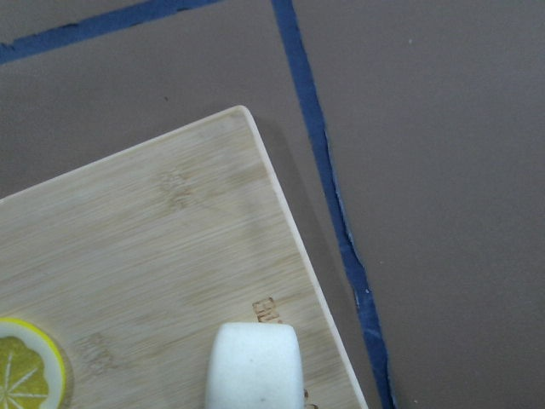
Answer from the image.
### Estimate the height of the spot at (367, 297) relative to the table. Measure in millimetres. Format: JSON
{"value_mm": 0}

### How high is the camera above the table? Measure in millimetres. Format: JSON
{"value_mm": 191}

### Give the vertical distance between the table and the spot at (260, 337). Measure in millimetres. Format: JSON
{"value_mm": 32}

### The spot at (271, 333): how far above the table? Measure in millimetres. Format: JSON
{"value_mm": 30}

